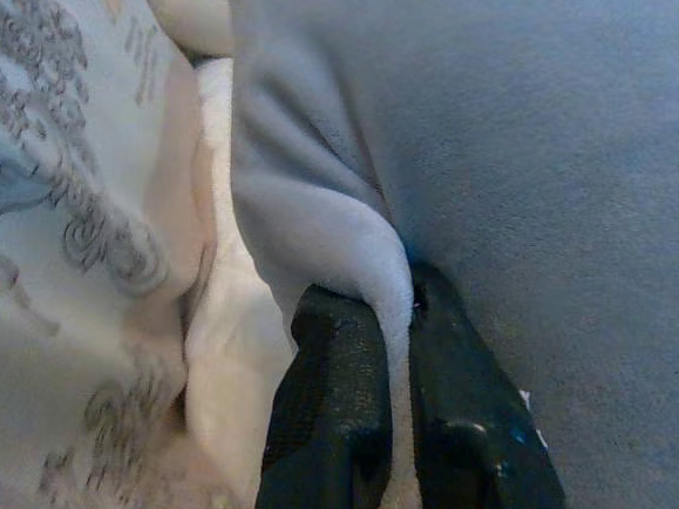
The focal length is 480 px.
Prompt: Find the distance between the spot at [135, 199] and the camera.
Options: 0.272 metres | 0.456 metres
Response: 0.456 metres

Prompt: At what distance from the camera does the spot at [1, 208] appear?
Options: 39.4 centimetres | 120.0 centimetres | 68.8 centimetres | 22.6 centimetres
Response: 22.6 centimetres

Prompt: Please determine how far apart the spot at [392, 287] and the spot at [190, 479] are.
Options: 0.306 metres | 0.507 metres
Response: 0.306 metres

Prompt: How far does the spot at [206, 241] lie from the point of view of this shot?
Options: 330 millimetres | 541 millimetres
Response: 541 millimetres

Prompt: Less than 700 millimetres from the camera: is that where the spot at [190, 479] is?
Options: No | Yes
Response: Yes

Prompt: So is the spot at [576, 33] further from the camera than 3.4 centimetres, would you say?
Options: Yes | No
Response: Yes

